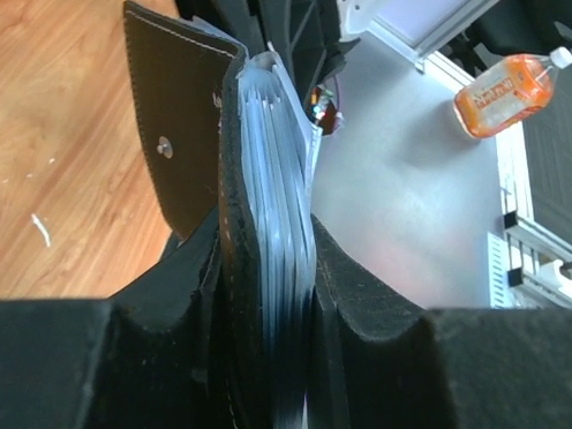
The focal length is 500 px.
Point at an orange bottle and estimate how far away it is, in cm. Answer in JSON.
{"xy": [510, 91], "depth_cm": 83.0}
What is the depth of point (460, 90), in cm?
93.0
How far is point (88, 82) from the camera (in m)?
0.546
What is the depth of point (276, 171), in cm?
9.7
